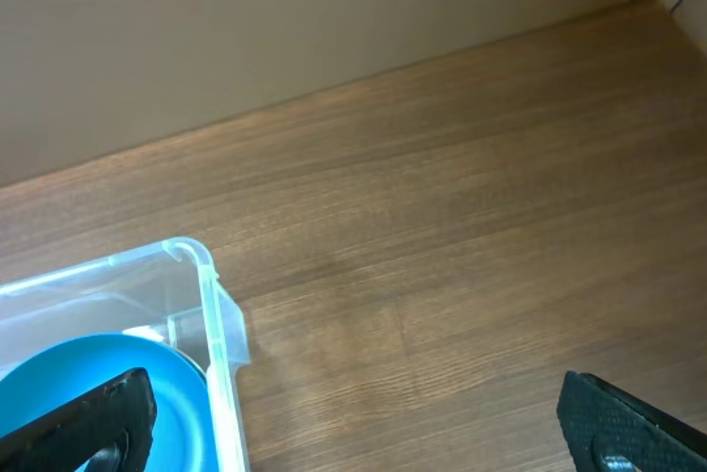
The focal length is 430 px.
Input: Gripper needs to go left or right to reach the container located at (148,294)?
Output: Left.
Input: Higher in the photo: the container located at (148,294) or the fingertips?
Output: The container located at (148,294).
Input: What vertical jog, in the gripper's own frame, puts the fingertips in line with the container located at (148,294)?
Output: Down 13.1 centimeters.
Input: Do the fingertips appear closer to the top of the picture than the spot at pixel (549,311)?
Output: No.
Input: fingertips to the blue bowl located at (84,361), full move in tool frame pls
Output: Left 24.8 centimeters, down 18.2 centimeters, forward 21.5 centimeters.
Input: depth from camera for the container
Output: About 37.2 centimeters.
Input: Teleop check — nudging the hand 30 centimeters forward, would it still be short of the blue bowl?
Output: No.
